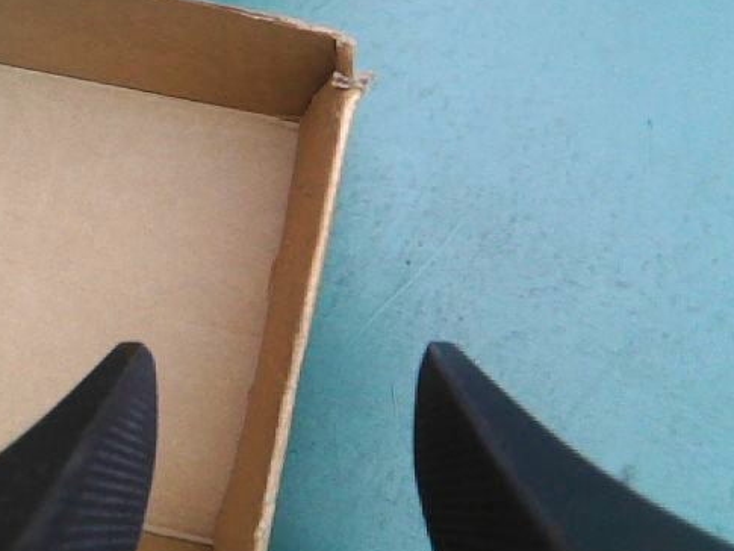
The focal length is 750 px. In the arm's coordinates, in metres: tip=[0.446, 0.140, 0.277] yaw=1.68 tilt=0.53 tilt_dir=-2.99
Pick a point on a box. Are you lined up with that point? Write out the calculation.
Box: pixel (52, 165)
Spot straight below the gripper: (286, 354)
Error right in the image ≈ -0.098 m
Error up in the image ≈ 0.075 m
Image right, in the arm's axes = (cos(yaw), sin(yaw)) = (cos(1.68), sin(1.68)) = (-0.109, 0.994)
Image up, in the arm's axes = (-sin(yaw), cos(yaw)) = (-0.994, -0.109)
Move = error right × image right + error up × image up = -0.098 × (-0.109, 0.994) + 0.075 × (-0.994, -0.109) = (-0.064, -0.106) m
New position = tip + move = (0.446, 0.140) + (-0.064, -0.106) = (0.382, 0.034) m
Distance to move = √((-0.064)² + (-0.106)²) = 0.124 m
Lined up (within 0.02 m)? 0.124 ≥ 0.02, so no
